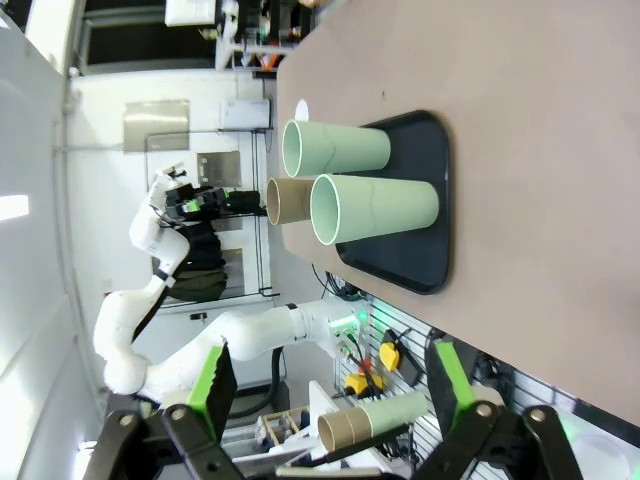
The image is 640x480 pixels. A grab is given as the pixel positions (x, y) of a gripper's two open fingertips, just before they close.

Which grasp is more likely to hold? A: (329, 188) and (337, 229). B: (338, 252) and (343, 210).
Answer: B

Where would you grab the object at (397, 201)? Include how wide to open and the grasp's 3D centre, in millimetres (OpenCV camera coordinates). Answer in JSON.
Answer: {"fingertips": [[345, 170], [353, 243]], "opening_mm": 90, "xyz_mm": [34, -52, 440]}

